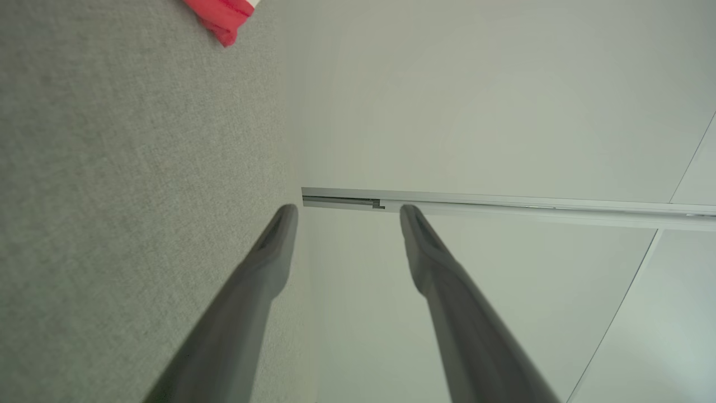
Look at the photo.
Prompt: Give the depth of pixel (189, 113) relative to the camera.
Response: ~16.6cm

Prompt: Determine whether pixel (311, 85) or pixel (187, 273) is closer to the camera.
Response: pixel (187, 273)

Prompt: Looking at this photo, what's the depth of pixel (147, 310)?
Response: ~14.2cm

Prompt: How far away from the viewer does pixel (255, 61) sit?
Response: ~24.5cm

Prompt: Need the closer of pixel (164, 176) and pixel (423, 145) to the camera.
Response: pixel (164, 176)

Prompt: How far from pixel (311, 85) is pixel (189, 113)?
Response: ~45.8cm

